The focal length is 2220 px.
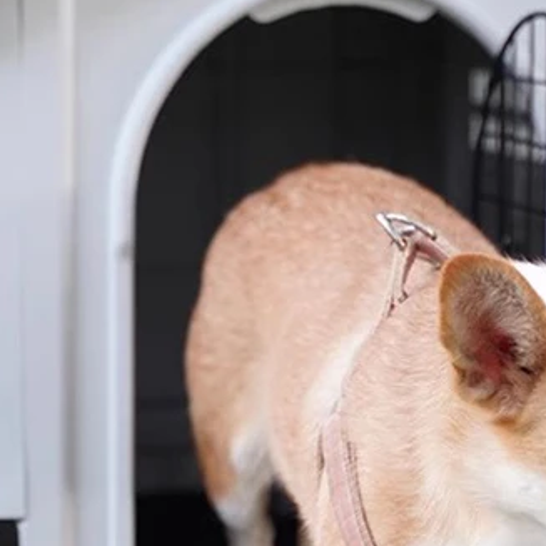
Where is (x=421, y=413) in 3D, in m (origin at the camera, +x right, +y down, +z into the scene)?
(0.23, 0.21, 3.38)

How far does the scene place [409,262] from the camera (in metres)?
3.67

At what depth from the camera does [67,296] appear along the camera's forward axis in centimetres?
411

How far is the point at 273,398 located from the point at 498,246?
0.84 meters

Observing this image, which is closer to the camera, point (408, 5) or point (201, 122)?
point (408, 5)

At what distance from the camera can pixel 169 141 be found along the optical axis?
19.5 ft

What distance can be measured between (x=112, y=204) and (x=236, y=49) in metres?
1.87

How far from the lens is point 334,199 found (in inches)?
172

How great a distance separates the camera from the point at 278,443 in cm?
422

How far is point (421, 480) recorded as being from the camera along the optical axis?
11.1 ft

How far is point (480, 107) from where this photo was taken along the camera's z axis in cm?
533

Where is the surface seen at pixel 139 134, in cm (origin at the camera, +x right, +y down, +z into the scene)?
(-25, -26, 414)

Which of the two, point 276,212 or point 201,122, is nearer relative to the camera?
point 276,212

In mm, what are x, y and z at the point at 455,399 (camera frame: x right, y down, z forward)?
(266, 186, 3246)

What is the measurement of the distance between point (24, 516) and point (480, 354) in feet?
4.23

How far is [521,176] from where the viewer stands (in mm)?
4972

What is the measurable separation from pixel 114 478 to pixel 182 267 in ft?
6.34

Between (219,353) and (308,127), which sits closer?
(219,353)

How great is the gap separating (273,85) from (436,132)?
1.61 ft

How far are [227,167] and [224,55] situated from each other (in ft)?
1.00

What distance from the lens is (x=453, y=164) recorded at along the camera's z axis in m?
5.55
